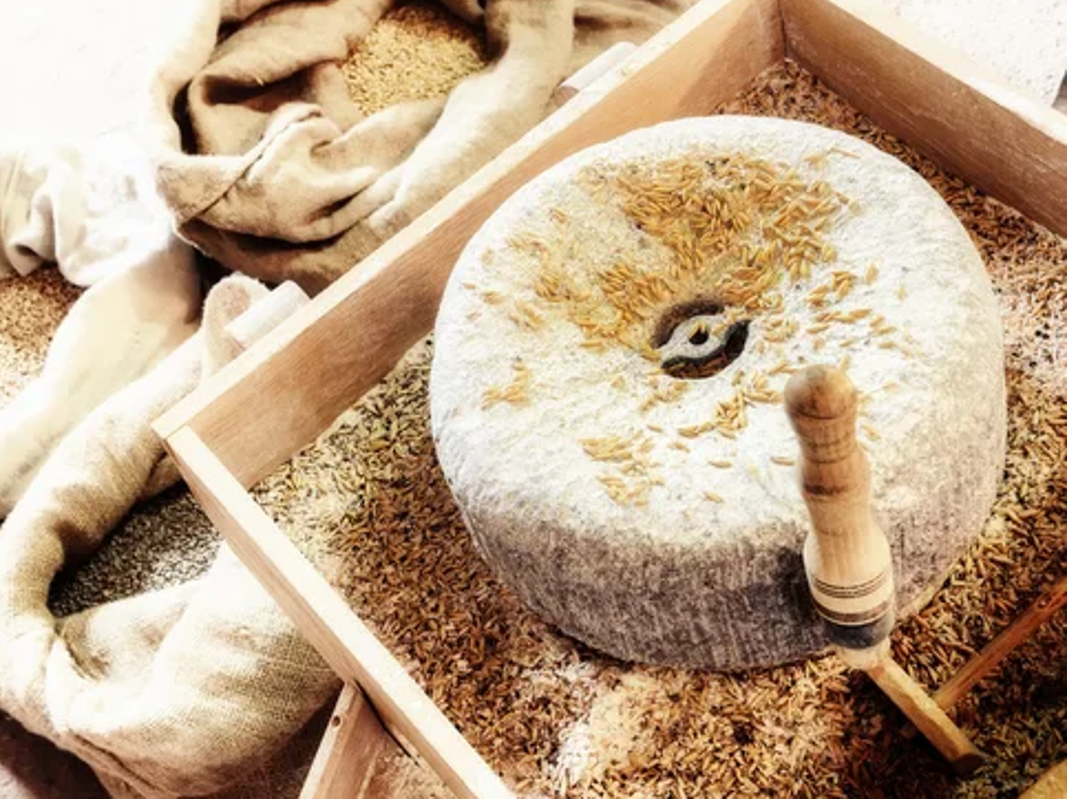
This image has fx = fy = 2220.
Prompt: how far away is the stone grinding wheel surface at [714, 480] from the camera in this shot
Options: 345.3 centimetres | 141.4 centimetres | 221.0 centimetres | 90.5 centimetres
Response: 141.4 centimetres

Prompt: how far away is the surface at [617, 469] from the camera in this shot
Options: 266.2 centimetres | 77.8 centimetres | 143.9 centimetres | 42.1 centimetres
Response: 143.9 centimetres

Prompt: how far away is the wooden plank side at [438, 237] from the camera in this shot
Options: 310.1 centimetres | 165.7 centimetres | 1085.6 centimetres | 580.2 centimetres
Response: 165.7 centimetres

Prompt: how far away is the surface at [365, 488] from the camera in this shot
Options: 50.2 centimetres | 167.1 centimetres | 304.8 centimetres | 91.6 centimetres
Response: 167.1 centimetres

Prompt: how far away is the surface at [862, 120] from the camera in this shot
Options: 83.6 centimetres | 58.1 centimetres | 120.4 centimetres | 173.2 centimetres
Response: 173.2 centimetres

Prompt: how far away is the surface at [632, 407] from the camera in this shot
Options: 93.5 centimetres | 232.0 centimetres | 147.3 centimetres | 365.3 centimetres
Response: 147.3 centimetres

